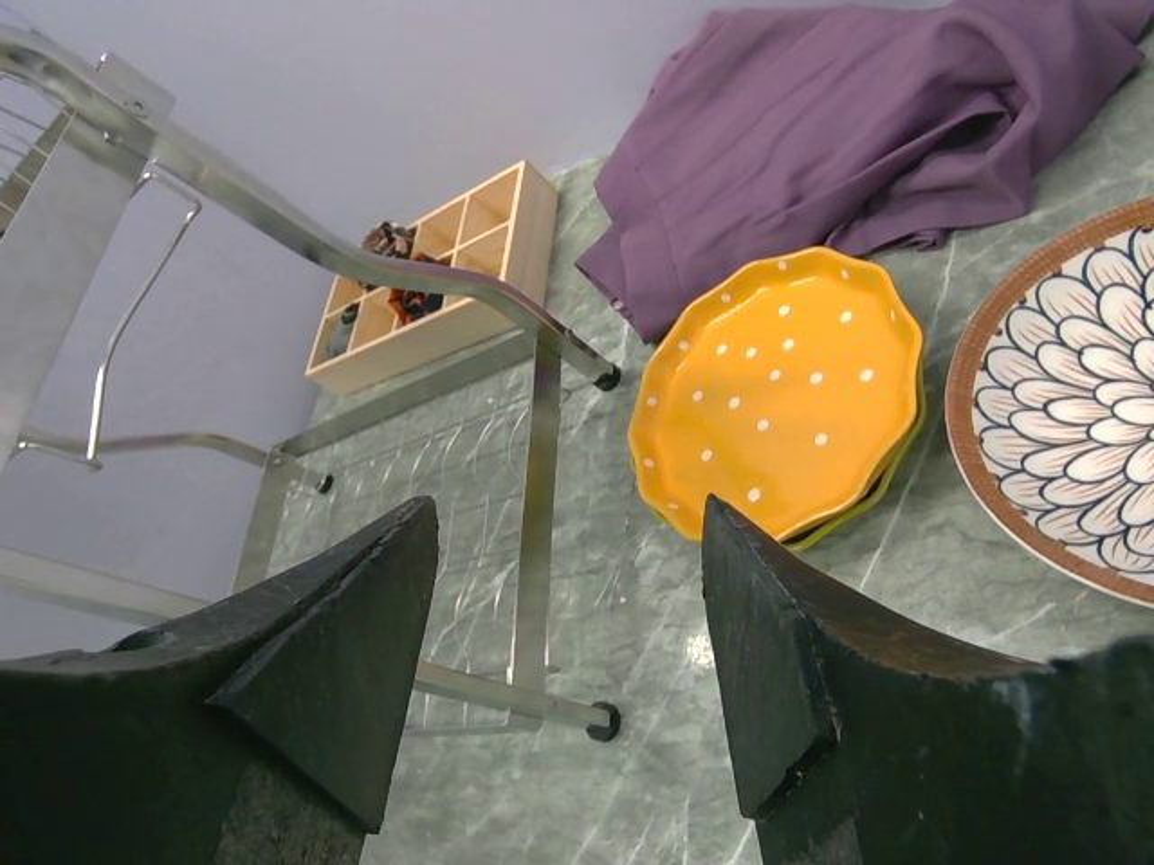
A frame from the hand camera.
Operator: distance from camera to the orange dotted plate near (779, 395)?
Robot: around 43.4 centimeters
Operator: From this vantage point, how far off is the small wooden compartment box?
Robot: around 67.9 centimeters
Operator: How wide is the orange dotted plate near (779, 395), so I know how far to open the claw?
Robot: around 18.9 centimeters
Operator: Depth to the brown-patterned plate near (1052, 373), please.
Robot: around 35.0 centimeters
